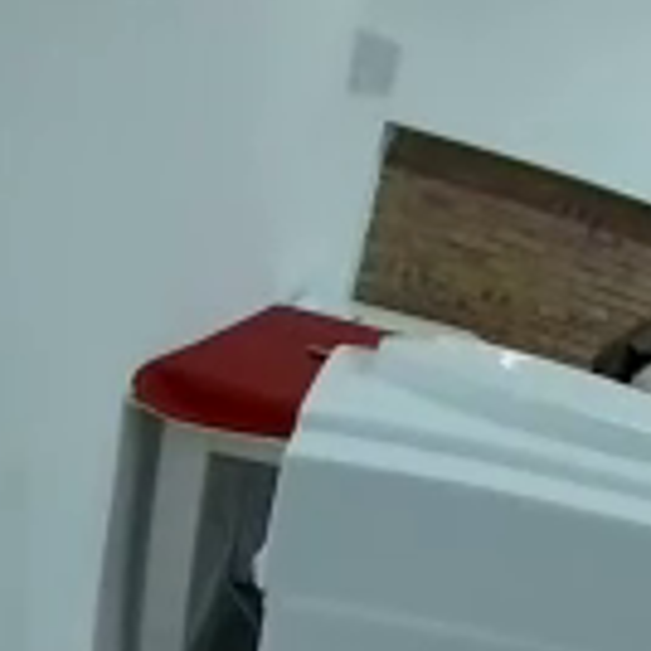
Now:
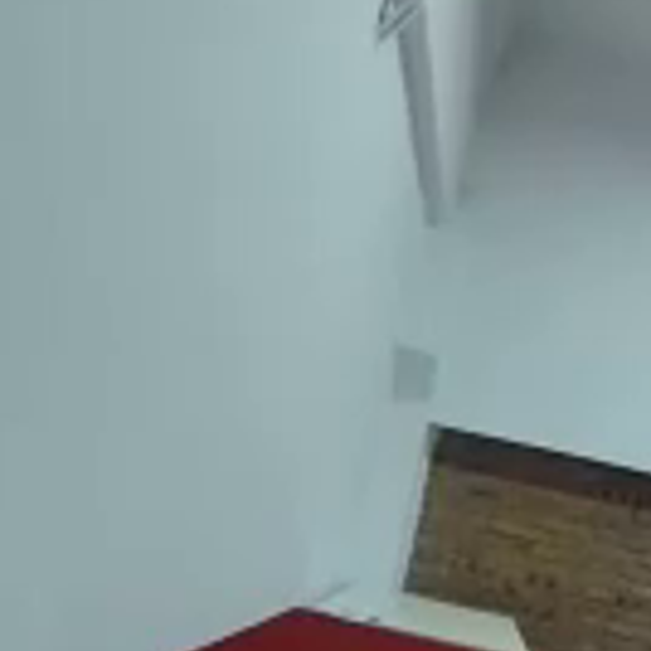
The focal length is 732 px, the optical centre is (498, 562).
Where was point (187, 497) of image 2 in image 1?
[238, 150]
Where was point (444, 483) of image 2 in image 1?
[396, 187]
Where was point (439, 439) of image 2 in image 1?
[395, 139]
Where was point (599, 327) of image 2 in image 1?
[572, 33]
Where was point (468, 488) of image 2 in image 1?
[422, 194]
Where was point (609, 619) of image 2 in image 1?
[561, 338]
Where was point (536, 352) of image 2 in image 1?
[504, 52]
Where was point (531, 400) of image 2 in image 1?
[490, 100]
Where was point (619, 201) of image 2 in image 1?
out of view
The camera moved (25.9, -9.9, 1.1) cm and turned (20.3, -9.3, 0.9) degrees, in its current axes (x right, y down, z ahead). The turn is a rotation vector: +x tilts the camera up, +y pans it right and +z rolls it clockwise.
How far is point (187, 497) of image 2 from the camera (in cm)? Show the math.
Match in image 1: (238, 150)
Lens distortion: too large to triangulate
Estimated depth ≈ 100.2 cm
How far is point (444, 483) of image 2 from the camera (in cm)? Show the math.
Match in image 1: (396, 187)
Lens distortion: too large to triangulate
Estimated depth ≈ 277.2 cm
